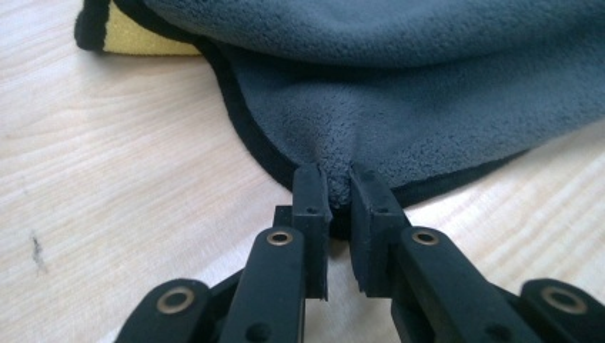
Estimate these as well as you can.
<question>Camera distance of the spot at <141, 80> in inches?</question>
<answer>6.0 in.</answer>
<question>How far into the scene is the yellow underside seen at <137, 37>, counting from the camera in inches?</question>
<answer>5.9 in.</answer>
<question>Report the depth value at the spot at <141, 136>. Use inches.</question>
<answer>5.4 in.</answer>
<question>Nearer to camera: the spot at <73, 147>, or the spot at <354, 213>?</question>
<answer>The spot at <354, 213>.</answer>
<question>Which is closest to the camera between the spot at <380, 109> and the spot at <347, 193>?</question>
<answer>The spot at <347, 193>.</answer>
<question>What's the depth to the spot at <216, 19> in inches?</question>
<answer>4.3 in.</answer>
